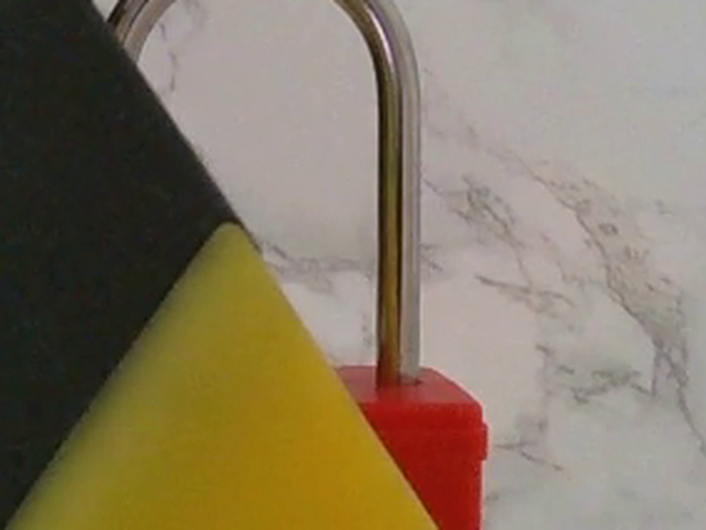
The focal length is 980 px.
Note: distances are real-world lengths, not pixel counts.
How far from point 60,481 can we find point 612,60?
31.1 cm

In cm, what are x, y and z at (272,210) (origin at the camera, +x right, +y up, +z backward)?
(-2.7, 1.8, -32.5)

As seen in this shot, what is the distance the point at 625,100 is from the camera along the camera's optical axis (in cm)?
32.5

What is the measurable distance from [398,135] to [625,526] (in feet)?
0.667

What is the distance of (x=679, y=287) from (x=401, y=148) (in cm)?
22.4

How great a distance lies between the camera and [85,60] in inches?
1.92

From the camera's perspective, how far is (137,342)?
0.050 metres

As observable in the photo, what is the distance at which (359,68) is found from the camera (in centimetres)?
35.0

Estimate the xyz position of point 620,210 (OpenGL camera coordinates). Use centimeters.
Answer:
(8.0, 1.7, -30.5)

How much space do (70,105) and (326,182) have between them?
0.279 m

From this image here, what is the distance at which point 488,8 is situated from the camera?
353 mm

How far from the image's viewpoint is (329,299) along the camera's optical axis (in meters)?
0.305

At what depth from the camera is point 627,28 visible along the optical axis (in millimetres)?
339

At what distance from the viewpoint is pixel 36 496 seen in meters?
0.049
